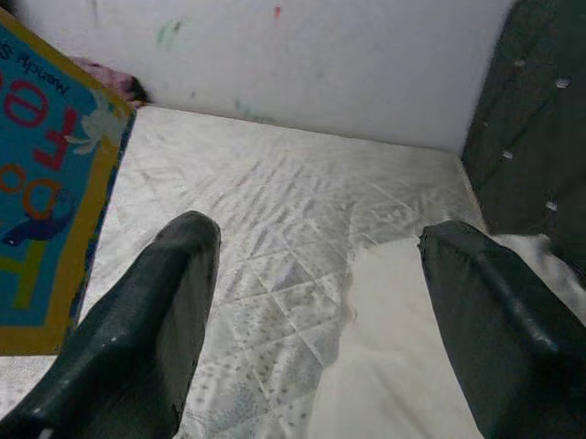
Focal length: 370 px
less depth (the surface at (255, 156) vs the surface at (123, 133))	the surface at (123, 133)
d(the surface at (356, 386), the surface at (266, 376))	175 mm
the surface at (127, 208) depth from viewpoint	863 mm
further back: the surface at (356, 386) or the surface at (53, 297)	the surface at (356, 386)
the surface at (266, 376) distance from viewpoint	531 mm
